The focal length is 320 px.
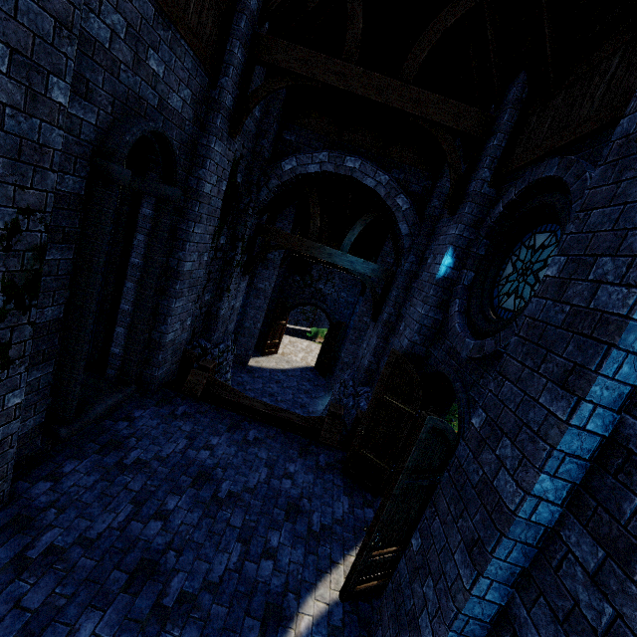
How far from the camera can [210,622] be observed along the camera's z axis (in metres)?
3.28

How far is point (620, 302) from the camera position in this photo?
196cm

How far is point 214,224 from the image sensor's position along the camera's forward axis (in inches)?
261

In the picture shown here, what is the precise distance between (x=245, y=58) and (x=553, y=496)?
284 inches

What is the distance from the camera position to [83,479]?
14.1 feet

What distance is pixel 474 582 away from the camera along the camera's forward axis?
2.37 m

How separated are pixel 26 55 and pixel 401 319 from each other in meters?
7.49

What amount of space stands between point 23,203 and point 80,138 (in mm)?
1098

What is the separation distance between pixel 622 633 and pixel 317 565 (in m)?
3.48

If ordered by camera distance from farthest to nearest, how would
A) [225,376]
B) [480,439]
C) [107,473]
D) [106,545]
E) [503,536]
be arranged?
[225,376], [107,473], [106,545], [480,439], [503,536]

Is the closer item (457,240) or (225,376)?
(457,240)

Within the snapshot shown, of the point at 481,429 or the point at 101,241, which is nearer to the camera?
the point at 481,429

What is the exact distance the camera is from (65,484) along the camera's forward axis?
414 cm

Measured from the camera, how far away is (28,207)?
9.09ft

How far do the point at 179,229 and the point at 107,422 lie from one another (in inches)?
141

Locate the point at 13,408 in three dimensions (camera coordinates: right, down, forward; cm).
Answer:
(-320, 95, 334)

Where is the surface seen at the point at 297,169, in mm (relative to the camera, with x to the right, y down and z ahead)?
(-563, -3913, 8375)

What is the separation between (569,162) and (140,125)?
192 inches

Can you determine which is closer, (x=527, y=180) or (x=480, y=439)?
(x=480, y=439)

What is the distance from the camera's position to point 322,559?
4352mm

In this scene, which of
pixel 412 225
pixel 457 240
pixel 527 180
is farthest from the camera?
pixel 412 225

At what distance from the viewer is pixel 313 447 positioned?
21.9 ft

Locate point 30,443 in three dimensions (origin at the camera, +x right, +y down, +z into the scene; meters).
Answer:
(-3.74, 1.62, 4.14)
